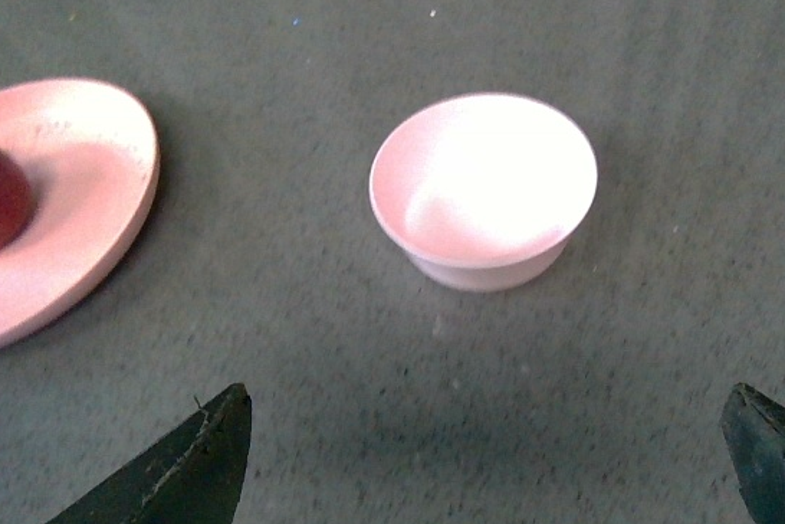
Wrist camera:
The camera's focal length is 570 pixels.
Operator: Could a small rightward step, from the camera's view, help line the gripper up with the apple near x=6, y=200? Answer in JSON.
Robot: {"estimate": "no"}
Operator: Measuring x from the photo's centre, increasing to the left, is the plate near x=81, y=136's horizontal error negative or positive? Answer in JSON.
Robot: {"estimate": "positive"}
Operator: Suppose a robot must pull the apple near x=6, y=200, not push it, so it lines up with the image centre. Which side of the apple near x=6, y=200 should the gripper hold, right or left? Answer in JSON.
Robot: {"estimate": "right"}
